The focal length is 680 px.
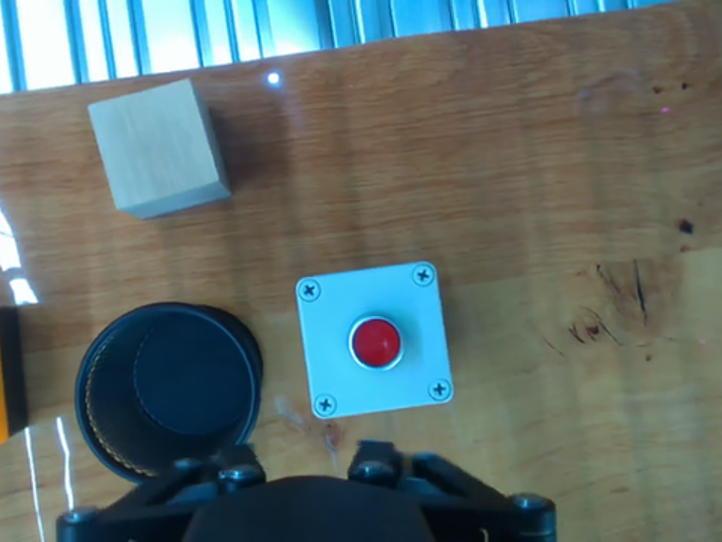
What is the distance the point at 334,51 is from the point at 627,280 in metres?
0.239

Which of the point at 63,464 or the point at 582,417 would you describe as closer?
the point at 63,464

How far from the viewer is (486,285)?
0.441 m

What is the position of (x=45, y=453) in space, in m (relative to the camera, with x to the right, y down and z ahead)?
(-0.195, 0.113, 0.412)

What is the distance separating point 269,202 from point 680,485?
0.317 meters

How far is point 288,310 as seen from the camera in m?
0.429

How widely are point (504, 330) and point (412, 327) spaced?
110 mm

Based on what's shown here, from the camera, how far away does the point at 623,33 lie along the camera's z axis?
0.454 metres

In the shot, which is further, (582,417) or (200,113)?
(582,417)

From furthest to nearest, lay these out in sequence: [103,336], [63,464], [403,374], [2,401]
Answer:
[63,464] → [2,401] → [403,374] → [103,336]

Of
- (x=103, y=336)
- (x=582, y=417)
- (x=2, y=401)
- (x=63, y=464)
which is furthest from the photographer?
(x=582, y=417)

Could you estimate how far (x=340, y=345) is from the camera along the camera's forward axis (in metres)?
0.350

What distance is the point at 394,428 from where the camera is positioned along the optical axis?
43.3 centimetres

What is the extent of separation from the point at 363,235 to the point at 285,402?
117 mm

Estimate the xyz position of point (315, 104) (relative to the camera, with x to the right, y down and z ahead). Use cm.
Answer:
(-2.9, -10.7, 43.4)

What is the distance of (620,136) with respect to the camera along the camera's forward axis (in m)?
0.452

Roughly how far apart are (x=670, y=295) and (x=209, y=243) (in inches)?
11.67

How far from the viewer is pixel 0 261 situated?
0.413 metres

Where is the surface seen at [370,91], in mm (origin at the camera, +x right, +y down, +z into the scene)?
(6, -116, 437)

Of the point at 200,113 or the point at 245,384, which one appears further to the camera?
the point at 245,384

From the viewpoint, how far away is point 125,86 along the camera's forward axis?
423mm

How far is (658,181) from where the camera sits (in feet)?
1.486

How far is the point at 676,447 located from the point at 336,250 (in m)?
0.250
